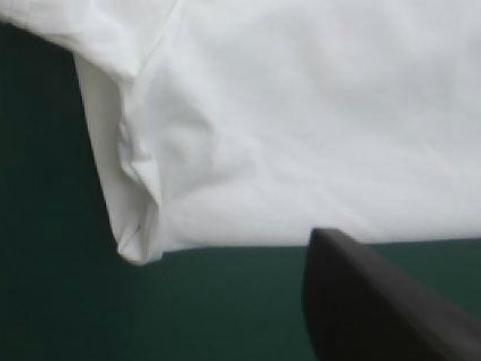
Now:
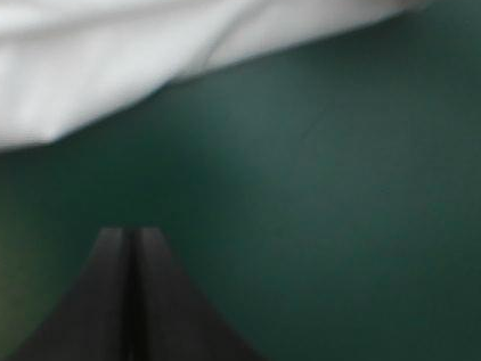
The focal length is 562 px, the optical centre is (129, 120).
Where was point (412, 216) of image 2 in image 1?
out of view
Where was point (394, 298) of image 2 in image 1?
out of view
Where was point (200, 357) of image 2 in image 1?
on the gripper
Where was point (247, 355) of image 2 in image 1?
on the gripper
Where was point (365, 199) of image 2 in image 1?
out of view
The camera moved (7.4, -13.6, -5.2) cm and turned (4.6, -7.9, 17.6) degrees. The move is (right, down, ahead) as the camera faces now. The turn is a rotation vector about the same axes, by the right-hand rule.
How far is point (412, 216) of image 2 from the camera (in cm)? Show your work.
Same point in image 1: out of view, so can't triangulate
Depth: about 27.8 cm
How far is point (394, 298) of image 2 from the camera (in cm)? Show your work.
Same point in image 1: out of view, so can't triangulate
Depth: about 27.9 cm
